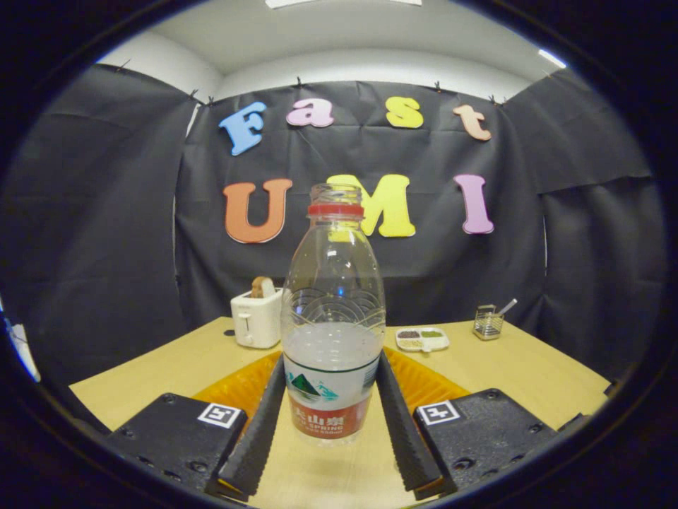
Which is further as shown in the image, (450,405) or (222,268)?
(222,268)

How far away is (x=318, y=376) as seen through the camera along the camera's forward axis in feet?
0.297

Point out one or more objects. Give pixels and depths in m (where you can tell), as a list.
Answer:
- table (174, 367): 0.378 m
- small divided dish (422, 340): 0.602 m
- bottle (332, 318): 0.095 m
- wire holder (488, 322)
- white toaster (255, 318): 0.579 m

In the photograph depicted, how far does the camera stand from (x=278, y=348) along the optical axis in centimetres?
60.8

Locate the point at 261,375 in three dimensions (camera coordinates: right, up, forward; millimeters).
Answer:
(-41, -75, 102)

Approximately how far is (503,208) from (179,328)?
1606mm

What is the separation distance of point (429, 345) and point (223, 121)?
1.520 meters

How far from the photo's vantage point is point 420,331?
67.4 cm

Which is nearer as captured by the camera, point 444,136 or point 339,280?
point 339,280

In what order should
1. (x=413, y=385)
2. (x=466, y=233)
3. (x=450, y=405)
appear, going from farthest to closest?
(x=466, y=233)
(x=413, y=385)
(x=450, y=405)

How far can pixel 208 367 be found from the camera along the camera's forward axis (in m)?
0.429

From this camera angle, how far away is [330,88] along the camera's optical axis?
3.083 ft

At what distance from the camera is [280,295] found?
0.700m

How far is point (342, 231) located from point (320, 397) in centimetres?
9.5

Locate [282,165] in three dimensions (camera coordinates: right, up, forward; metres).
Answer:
(-0.248, 0.458, 0.918)

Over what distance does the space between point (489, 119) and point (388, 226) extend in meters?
0.998

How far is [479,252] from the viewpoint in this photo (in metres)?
0.837

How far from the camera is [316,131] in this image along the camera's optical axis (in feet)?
3.037
